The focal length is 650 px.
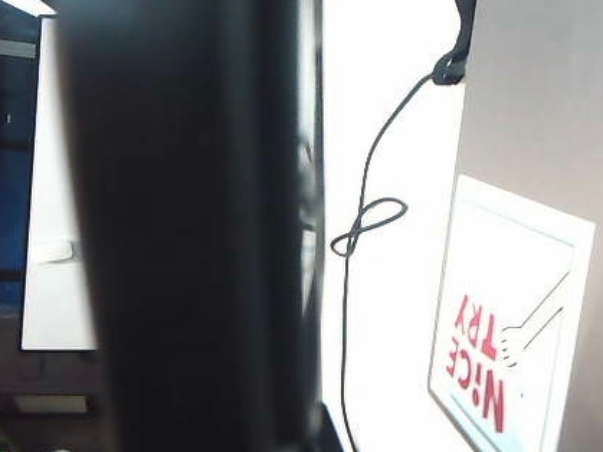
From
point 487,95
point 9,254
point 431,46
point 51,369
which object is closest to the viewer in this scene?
point 487,95

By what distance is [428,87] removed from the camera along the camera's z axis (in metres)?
0.365

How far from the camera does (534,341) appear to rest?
0.672ft

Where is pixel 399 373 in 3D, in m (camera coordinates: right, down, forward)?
(0.056, 0.084, 0.376)

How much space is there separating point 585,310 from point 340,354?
335 mm

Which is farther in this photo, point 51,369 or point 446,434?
point 51,369

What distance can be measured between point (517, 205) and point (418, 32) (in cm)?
20.2

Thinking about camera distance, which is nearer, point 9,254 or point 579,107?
point 579,107

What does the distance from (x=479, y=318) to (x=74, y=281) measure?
239.6 centimetres

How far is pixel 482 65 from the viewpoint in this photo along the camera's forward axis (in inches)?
9.87

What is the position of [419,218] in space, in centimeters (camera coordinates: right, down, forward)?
(6.6, -0.4, 36.3)

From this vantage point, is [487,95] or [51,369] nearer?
[487,95]

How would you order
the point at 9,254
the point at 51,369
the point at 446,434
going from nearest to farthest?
the point at 446,434
the point at 51,369
the point at 9,254

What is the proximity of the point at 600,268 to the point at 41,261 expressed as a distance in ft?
8.178

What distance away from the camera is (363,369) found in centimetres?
44.8

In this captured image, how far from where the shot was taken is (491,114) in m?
0.242

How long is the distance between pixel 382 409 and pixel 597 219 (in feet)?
0.830

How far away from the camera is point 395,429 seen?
378 mm

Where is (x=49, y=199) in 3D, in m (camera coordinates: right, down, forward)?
(-0.902, -0.099, 2.425)

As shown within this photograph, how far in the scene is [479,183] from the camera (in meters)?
0.246

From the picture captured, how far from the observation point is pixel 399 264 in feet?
1.279

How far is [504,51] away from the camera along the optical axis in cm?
23.4

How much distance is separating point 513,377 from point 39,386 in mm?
3744
